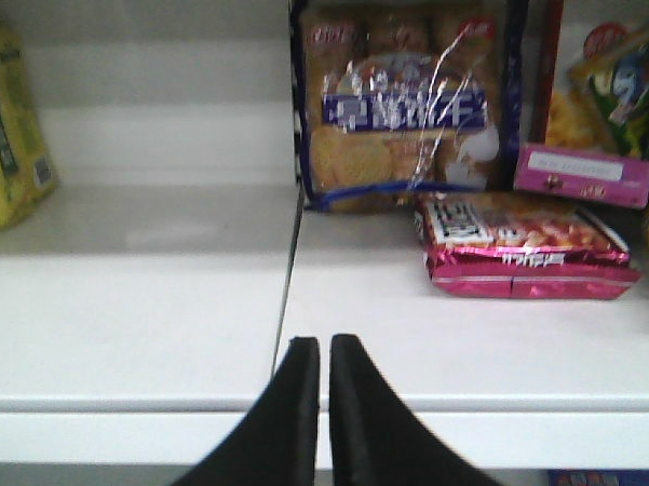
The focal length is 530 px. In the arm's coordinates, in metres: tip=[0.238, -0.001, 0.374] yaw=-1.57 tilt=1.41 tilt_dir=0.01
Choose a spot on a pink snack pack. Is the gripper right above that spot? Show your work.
Pink snack pack: at (529, 246)
Spot straight below the gripper: (319, 375)
Error right in the picture ≈ 0.126 m
Error up in the picture ≈ 0.189 m
Picture right, in the arm's axes = (cos(yaw), sin(yaw)) = (cos(-1.57), sin(-1.57)) = (0.001, -1.000)
Picture up, in the arm's axes = (-sin(yaw), cos(yaw)) = (1.000, 0.001)
Move = error right × picture right + error up × picture up = 0.126 × (0.001, -1.000) + 0.189 × (1.000, 0.001) = (0.189, -0.126) m
Goal = tip + move = (0.238, -0.001) + (0.189, -0.126) = (0.427, -0.127) m
Distance to move = √(0.189² + (-0.126)²) = 0.227 m
Lined up (within 0.02 m)? 0.227 ≥ 0.02, so no
